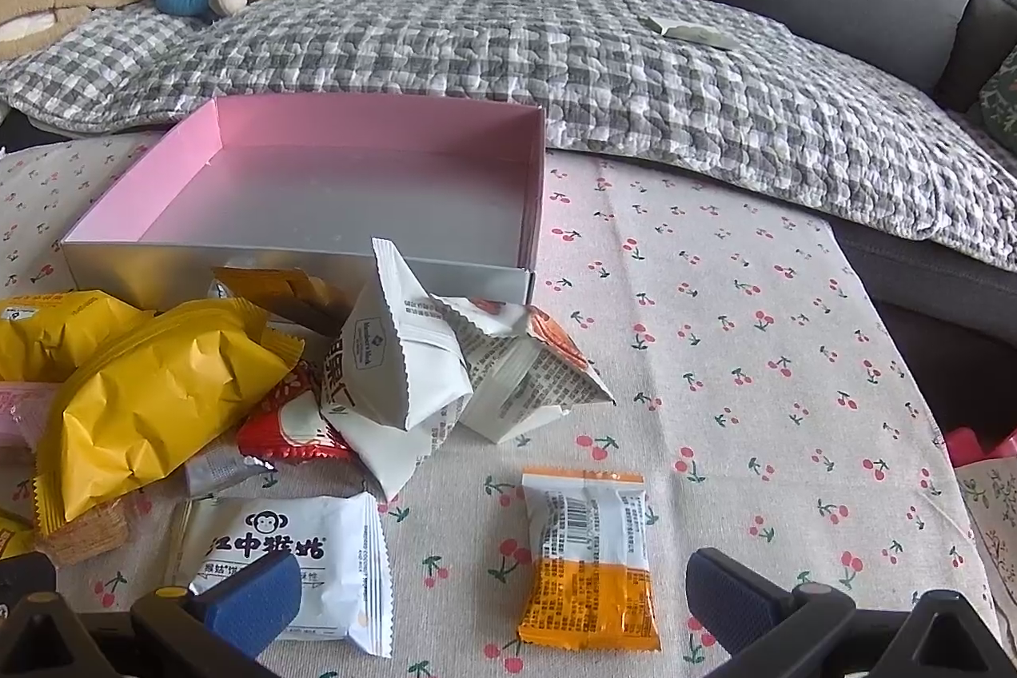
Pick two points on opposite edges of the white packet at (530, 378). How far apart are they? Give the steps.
Physical size ≈ 4.7 cm
Edges: (516, 305), (540, 426)
Size in pixels = sqrt((540 - 516)^2 + (426 - 305)^2) = 123 px
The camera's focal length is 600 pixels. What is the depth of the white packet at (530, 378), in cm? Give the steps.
Depth = focal length * physical size / size in pixels = 600 * 4.7 / 123 = 22.9 cm
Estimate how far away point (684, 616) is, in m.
0.207
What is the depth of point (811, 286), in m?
0.352
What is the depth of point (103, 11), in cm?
53.4
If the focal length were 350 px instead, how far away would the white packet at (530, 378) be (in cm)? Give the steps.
Depth = focal length * physical size / size in pixels = 350 * 4.7 / 123 = 13.4 cm
